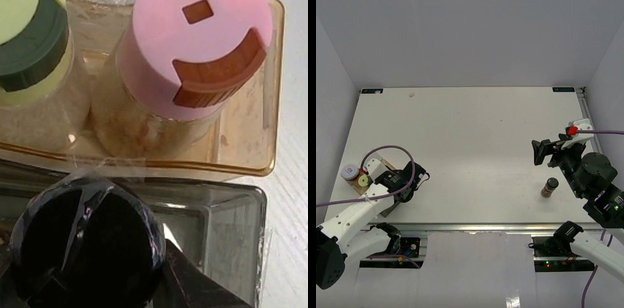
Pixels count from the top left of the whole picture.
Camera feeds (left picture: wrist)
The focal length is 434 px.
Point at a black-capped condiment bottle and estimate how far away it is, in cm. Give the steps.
Location: (85, 237)
Opposite edges: (10, 253), (164, 253)
Size in pixels = 164 - 10 = 154 px
True size ≈ 4.3 cm
Distance from the camera = focal length * true size / size in pixels = 434 * 4.3 / 154 = 12.1 cm
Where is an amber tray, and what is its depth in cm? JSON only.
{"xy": [261, 139], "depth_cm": 18.4}
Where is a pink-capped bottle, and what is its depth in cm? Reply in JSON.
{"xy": [199, 24], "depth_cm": 13.8}
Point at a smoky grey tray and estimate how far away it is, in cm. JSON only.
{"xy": [239, 220], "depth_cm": 19.9}
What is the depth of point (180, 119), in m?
0.165
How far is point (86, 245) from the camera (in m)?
0.118
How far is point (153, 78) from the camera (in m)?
0.140
